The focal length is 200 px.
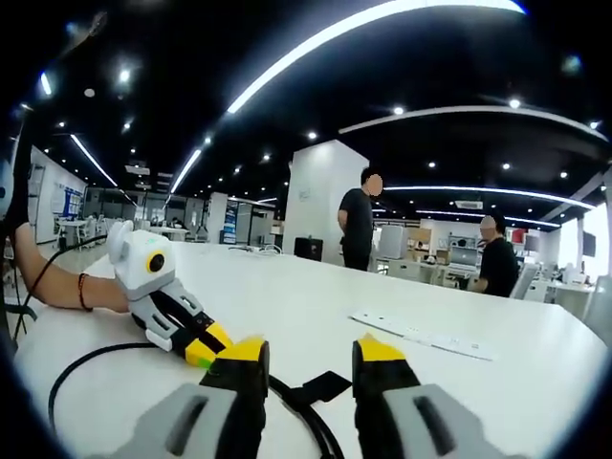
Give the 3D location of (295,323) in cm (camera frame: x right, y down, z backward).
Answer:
(-2.2, 13.9, -32.7)

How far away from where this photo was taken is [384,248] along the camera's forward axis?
2.338 meters

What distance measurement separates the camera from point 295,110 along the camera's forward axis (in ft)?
8.312

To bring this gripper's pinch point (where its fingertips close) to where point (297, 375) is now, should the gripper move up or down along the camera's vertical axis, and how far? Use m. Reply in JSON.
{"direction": "down", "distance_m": 0.089}

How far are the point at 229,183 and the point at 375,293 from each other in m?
5.681

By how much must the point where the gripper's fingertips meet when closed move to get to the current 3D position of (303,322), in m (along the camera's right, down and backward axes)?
(-0.020, 0.084, -0.205)

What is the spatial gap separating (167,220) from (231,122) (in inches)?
163.86

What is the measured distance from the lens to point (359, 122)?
2626 mm

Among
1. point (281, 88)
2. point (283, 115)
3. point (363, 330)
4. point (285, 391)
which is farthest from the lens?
point (283, 115)

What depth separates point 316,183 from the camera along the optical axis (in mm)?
2974

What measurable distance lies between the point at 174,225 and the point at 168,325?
6.498m

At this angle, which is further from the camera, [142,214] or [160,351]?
[142,214]

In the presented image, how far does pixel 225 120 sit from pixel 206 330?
3613 mm

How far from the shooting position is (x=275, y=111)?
2574mm

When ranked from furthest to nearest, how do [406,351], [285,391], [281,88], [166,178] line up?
[166,178] > [281,88] > [406,351] > [285,391]

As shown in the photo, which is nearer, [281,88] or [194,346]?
[194,346]

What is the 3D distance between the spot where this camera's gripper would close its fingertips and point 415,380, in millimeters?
78

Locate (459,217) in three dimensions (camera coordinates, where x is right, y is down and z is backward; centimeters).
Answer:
(457.1, -77.5, -483.3)

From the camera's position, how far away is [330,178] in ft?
9.136

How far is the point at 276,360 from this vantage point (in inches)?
8.31

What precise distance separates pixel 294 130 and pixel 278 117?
0.433 metres

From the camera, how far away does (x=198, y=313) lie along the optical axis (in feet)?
0.639

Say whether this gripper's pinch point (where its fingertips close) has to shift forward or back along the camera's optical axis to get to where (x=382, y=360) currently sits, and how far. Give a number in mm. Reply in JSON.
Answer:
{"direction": "back", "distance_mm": 55}

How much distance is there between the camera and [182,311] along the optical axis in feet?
0.605

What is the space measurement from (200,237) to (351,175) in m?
4.631

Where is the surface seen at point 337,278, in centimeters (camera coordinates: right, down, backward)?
(10.9, 13.8, -76.4)

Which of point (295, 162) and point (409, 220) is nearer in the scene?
point (295, 162)
